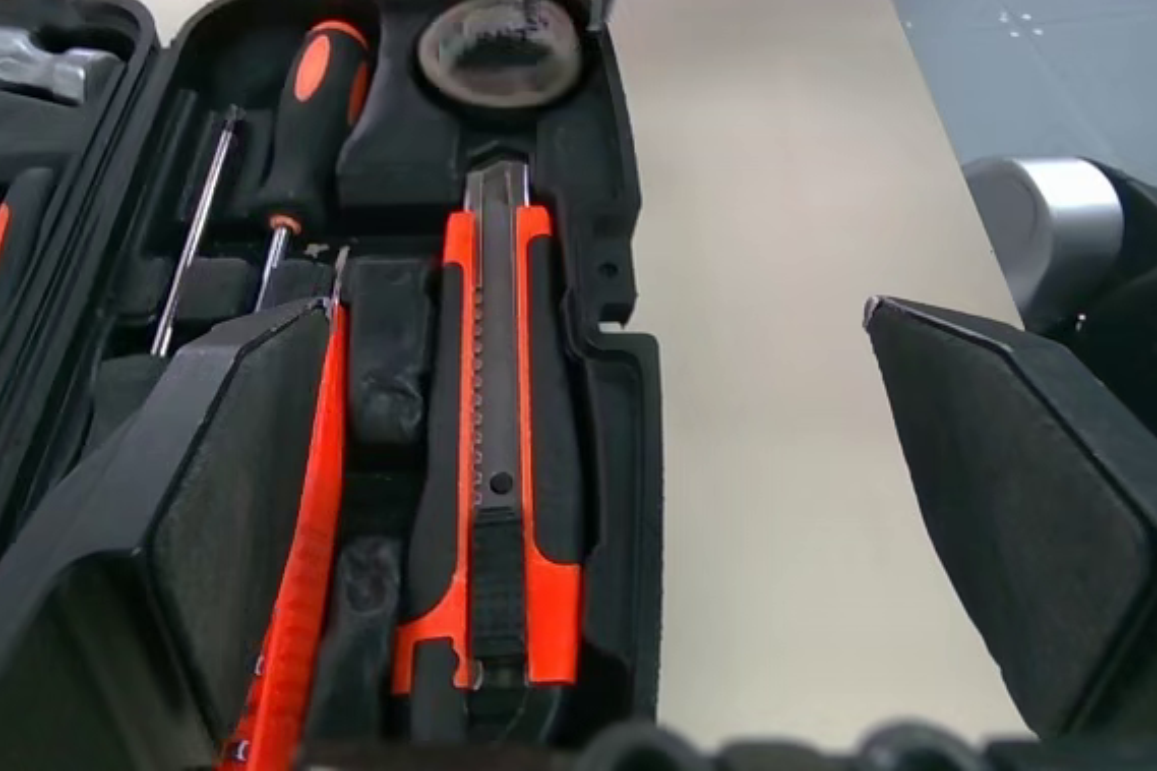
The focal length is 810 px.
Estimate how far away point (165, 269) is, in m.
0.209
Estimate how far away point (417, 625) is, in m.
0.156
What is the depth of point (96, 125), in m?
0.233
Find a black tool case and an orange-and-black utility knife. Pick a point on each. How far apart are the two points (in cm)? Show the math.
Black tool case: pixel (82, 660), depth ~ 5.7 cm
Orange-and-black utility knife: pixel (484, 660), depth ~ 15.2 cm
Gap in the image plane ~ 5.0 cm
Depth gap = 15.2 - 5.7 = 9.5 cm
Total distance = sqrt(gap in the image plane**2 + depth gap**2) = sqrt(5.0**2 + 9.5**2) = 10.7 cm
